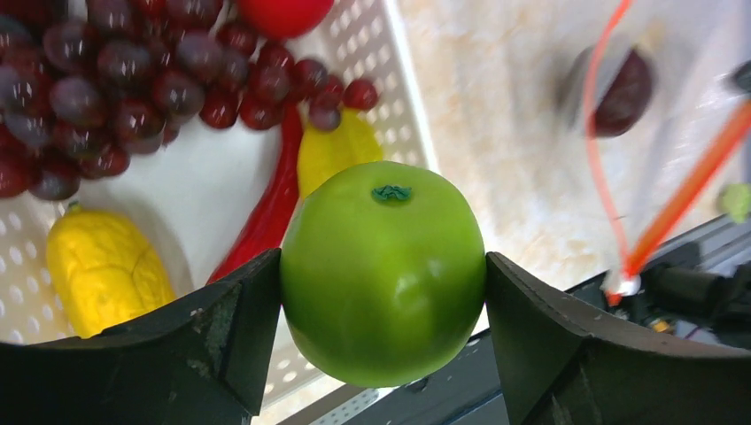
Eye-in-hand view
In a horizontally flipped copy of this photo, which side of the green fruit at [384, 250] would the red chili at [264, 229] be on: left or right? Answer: right
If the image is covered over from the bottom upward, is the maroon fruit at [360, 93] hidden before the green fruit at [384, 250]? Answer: no
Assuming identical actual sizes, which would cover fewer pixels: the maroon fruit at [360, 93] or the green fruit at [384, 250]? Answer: the maroon fruit
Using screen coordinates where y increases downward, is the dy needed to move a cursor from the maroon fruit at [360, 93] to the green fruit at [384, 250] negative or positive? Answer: positive
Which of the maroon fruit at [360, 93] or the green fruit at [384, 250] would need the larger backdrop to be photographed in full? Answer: the green fruit
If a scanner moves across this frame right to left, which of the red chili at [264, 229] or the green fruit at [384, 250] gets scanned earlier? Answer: the green fruit
